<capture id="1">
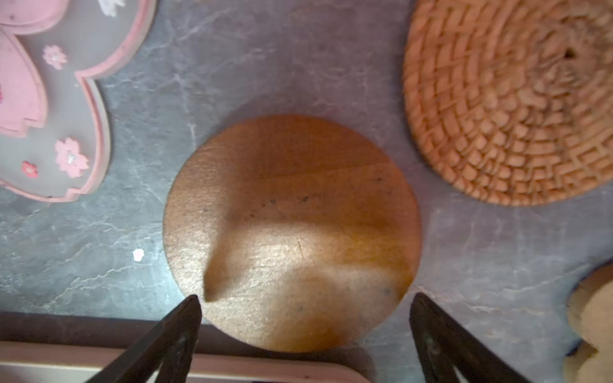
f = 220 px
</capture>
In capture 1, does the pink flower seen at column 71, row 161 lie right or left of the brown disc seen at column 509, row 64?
left
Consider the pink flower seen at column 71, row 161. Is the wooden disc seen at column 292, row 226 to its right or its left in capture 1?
right
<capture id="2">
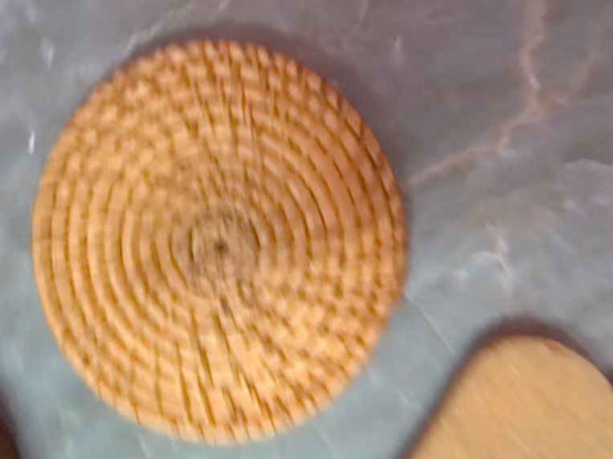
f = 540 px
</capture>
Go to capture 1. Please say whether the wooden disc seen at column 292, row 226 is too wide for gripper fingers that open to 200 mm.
no
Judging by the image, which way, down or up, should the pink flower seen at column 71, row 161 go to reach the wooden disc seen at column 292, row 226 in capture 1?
down
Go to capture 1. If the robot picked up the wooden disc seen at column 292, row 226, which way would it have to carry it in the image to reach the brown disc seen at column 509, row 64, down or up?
up
